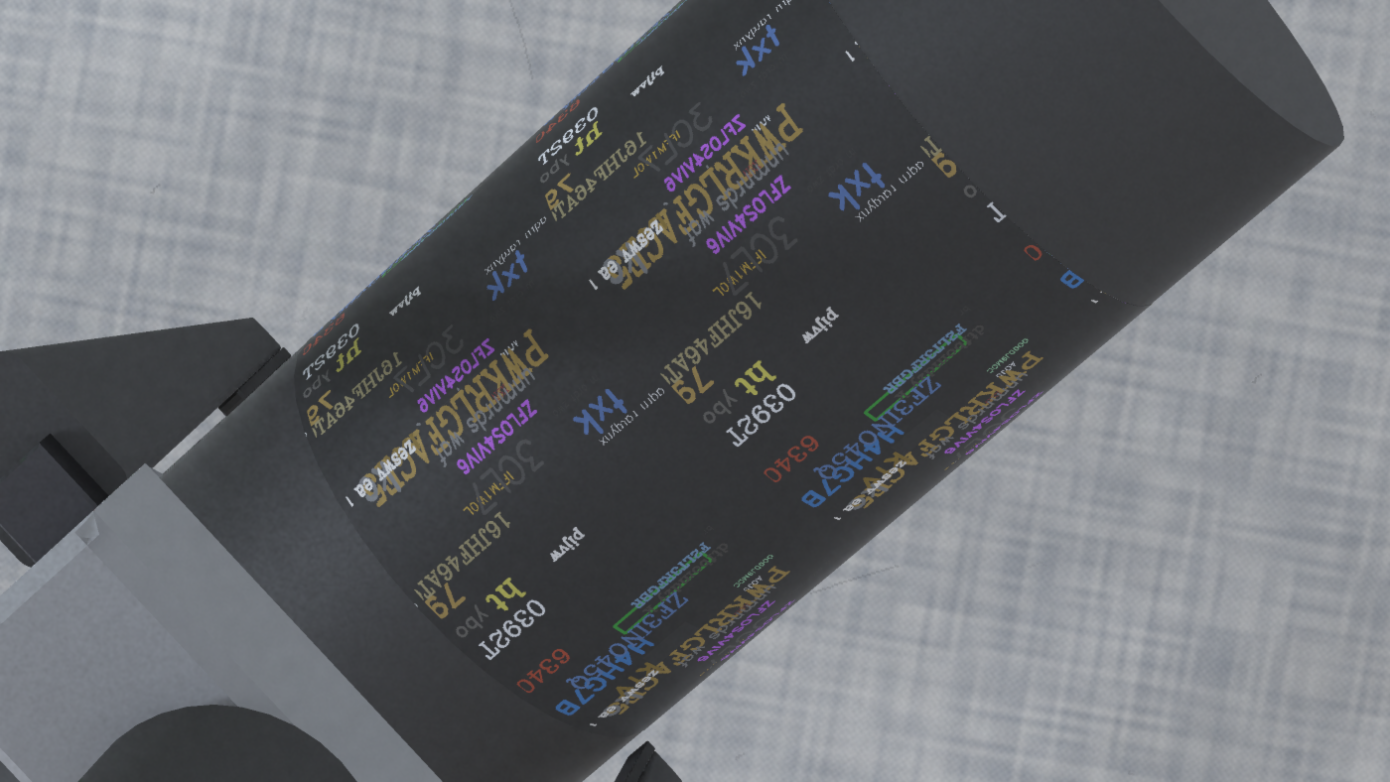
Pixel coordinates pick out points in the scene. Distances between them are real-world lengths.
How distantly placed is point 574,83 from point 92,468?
0.303m

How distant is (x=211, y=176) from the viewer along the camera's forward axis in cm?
88.3

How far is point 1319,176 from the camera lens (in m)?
0.884

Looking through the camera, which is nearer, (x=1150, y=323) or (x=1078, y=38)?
(x=1078, y=38)

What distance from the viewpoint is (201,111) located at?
883 mm

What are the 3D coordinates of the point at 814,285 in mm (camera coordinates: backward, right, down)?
(-643, 19, -16)

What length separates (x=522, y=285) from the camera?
26.05 inches

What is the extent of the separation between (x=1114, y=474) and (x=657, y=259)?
257 mm

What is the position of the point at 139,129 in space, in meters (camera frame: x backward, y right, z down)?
(-0.883, -0.118, -0.056)

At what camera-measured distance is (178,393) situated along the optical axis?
0.636 metres

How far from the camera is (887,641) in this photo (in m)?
0.886

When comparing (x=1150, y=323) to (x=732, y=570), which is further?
(x=1150, y=323)

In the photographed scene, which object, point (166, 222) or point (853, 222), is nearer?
point (853, 222)

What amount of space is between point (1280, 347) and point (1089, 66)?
0.269 meters

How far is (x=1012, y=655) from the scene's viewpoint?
0.886 metres

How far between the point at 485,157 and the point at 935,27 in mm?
265

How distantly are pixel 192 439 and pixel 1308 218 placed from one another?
9.55 inches

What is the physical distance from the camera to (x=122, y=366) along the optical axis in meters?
0.625

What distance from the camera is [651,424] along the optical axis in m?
0.654

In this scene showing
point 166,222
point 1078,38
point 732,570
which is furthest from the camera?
point 166,222

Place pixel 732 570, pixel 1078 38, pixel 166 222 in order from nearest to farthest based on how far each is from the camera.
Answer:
pixel 1078 38 → pixel 732 570 → pixel 166 222

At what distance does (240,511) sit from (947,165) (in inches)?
5.34

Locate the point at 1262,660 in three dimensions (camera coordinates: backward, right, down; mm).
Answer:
(-886, 121, 58)
